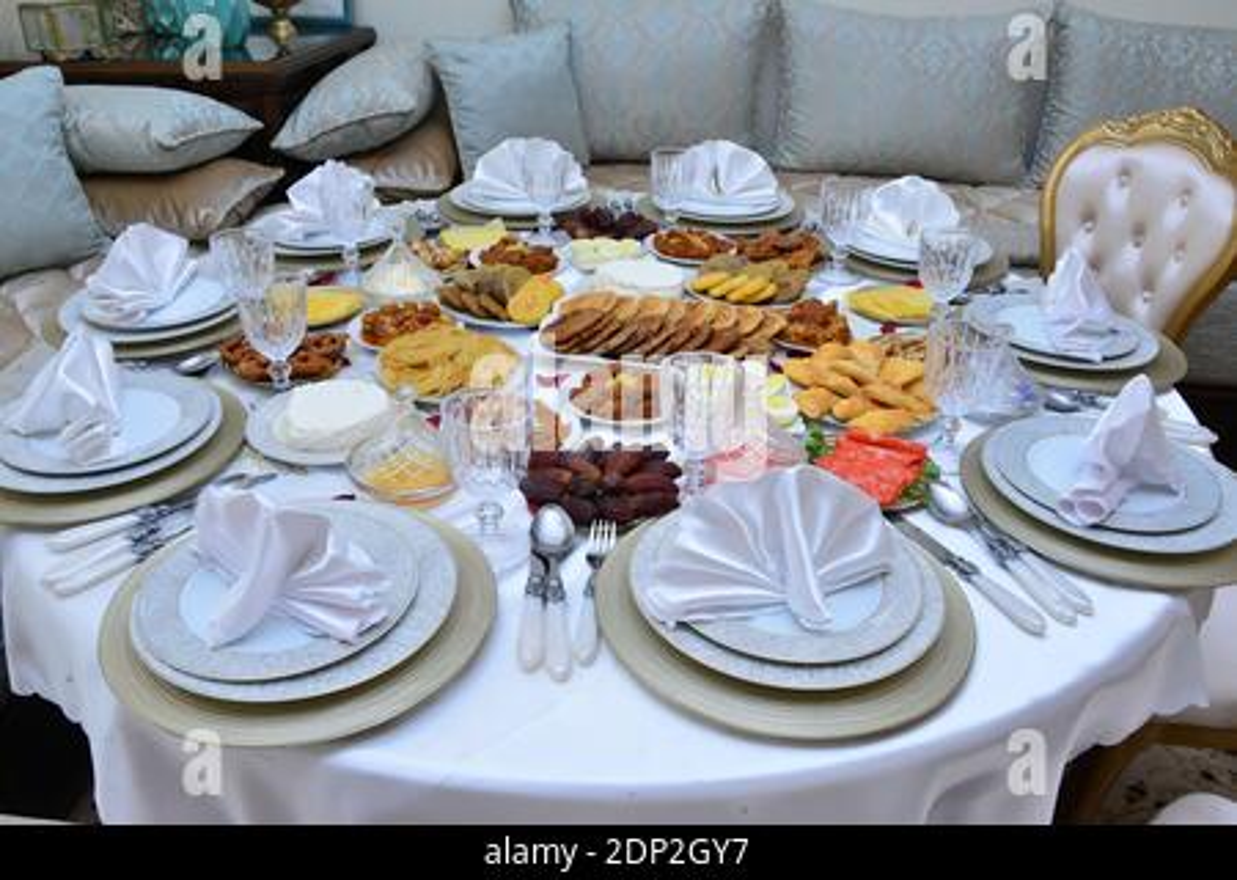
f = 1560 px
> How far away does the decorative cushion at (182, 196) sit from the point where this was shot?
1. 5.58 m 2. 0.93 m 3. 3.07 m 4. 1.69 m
3
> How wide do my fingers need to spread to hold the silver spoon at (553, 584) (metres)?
0.04 m
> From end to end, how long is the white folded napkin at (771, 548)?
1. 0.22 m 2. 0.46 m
1
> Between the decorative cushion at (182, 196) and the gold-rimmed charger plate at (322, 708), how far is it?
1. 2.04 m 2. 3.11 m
1
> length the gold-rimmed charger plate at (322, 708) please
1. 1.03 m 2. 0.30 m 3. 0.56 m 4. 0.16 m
2
